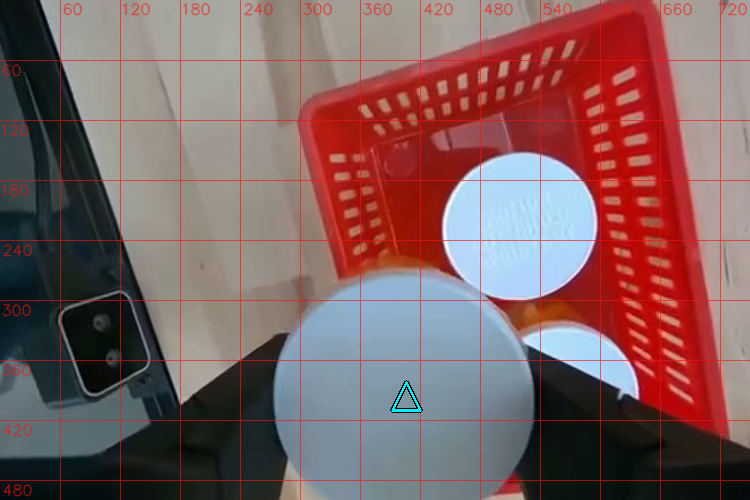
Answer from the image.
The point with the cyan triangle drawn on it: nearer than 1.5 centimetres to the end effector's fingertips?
Nope
